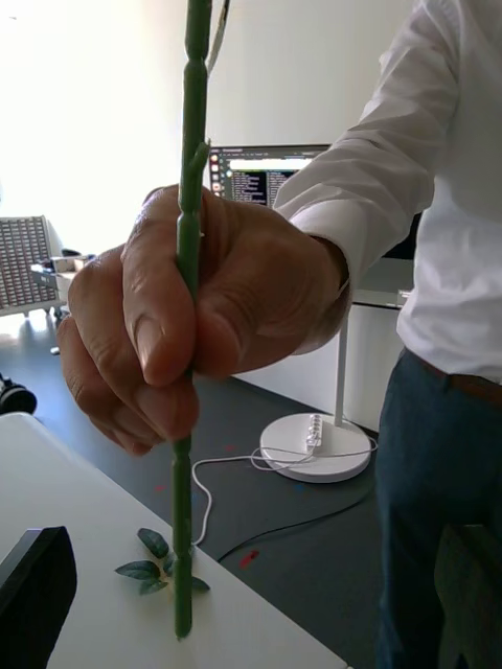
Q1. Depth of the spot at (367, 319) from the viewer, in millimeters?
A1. 1919 mm

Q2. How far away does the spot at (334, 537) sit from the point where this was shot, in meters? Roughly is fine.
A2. 1.52 m

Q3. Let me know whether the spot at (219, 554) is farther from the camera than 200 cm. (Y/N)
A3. N

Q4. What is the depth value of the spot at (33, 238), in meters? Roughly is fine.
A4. 3.98 m

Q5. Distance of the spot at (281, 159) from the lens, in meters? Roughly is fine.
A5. 1.60 m

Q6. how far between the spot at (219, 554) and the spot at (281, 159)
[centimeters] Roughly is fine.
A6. 150 cm

